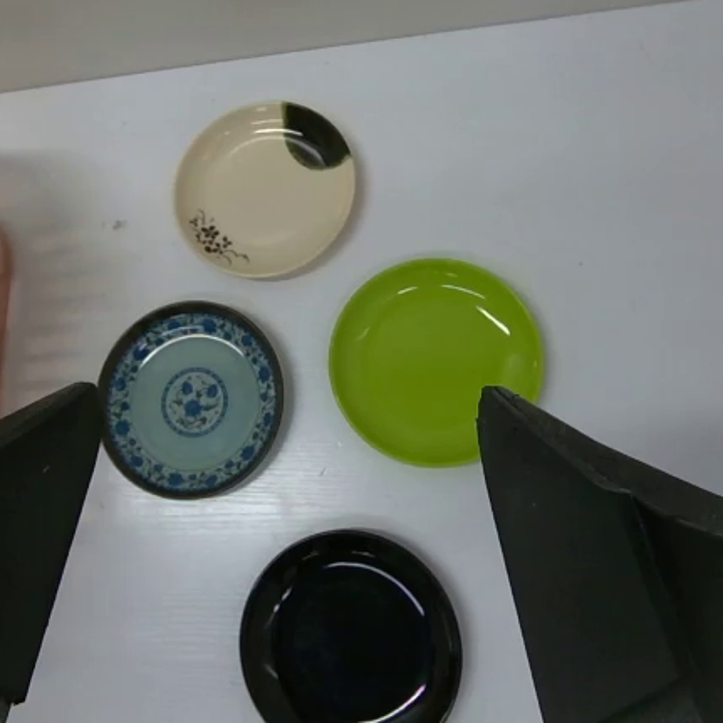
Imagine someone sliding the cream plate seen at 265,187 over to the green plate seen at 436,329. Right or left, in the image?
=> Right.
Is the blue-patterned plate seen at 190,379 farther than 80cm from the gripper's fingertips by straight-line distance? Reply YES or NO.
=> NO.
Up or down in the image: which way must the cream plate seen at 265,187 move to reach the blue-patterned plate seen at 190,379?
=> Down.
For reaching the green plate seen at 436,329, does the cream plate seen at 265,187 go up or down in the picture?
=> Down.
